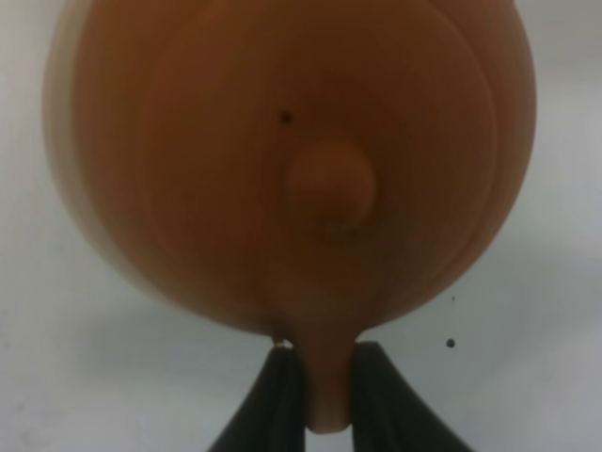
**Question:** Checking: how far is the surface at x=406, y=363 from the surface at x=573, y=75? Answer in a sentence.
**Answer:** The estimated distance from the surface at x=573, y=75 to the surface at x=406, y=363 is 109mm.

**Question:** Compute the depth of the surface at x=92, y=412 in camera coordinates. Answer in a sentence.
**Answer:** The photo places the surface at x=92, y=412 at a depth of 180mm.

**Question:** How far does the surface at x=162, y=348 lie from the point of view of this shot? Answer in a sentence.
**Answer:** The distance between the lens and the surface at x=162, y=348 is 179mm.

